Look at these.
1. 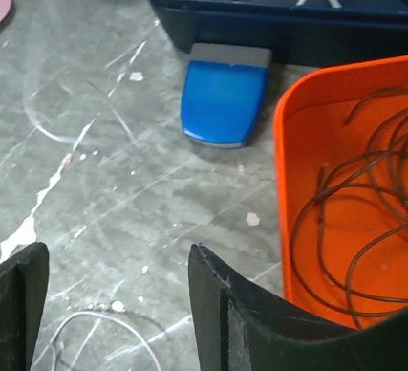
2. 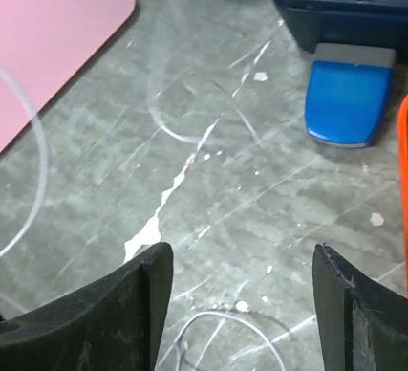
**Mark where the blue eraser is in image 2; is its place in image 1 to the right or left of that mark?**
left

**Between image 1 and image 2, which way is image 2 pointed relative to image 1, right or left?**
left

